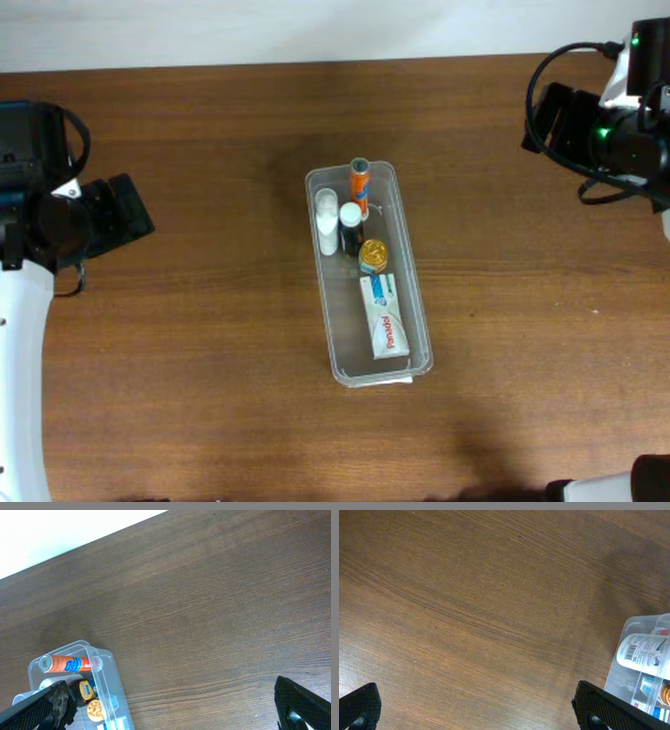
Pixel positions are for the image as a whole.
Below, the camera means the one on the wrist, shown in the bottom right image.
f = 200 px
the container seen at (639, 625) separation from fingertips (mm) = 366
